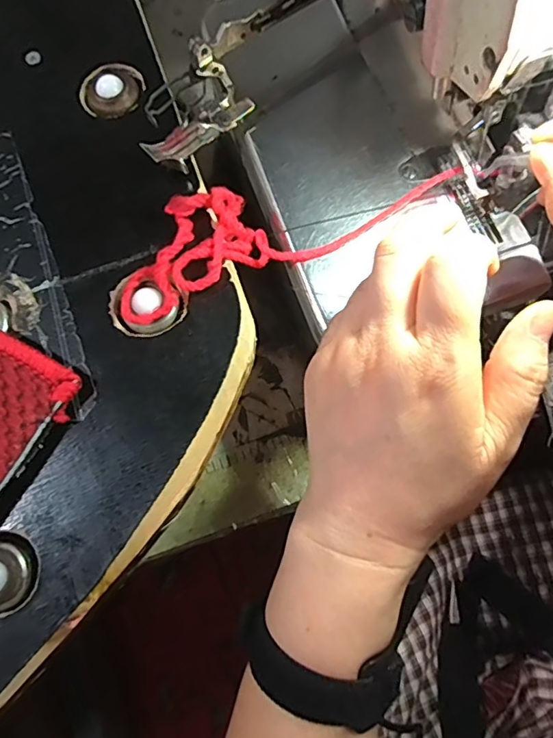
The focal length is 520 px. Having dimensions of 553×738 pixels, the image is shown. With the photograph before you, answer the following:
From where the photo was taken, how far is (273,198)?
26.5 cm

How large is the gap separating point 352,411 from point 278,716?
5.26 inches

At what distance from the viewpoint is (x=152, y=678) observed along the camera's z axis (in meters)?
1.046

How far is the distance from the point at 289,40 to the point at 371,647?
0.991 ft

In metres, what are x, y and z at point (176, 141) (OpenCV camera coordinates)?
(-0.050, -0.114, 0.263)

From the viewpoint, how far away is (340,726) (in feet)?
0.721

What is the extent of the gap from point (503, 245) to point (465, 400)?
0.108 meters

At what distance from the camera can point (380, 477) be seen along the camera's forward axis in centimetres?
20.4

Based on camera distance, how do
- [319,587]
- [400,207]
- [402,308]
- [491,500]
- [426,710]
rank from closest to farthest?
[402,308]
[319,587]
[400,207]
[426,710]
[491,500]

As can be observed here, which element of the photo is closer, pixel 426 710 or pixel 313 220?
pixel 313 220

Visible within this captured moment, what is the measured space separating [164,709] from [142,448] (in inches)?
40.85

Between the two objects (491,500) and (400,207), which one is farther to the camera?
(491,500)

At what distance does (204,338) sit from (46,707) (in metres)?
0.752

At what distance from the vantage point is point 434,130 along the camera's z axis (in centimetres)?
27.3

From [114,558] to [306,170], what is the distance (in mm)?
202

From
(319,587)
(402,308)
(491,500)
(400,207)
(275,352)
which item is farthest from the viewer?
(491,500)

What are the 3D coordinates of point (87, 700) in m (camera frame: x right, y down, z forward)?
(-0.298, 0.523, 0.829)

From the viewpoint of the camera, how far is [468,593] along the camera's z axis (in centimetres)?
50.7

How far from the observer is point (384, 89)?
0.912 feet

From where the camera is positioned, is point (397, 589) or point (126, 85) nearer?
point (397, 589)

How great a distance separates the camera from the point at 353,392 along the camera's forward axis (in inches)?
8.03

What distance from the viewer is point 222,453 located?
33.0 cm

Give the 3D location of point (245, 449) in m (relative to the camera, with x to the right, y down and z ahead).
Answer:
(-0.020, 0.051, 0.331)
